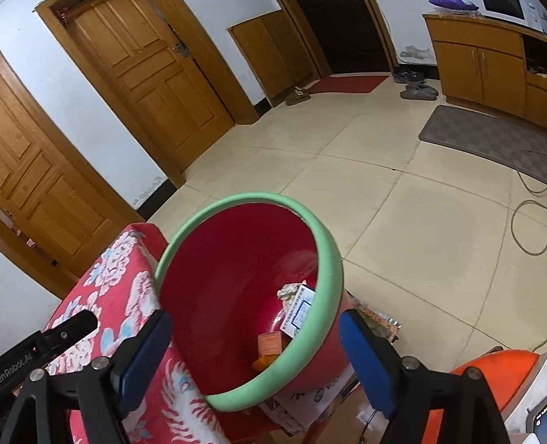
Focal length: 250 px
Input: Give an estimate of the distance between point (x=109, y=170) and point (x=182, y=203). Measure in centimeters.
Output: Just about 60.7 cm.
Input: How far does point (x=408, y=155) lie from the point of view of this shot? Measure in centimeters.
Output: It's 102.6 cm away.
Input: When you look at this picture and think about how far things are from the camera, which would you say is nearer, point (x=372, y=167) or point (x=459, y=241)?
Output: Looks like point (x=459, y=241).
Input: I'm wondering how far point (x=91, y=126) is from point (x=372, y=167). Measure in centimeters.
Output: Estimated: 173.3 cm.
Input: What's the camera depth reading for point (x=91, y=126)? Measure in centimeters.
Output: Around 128.3 cm.
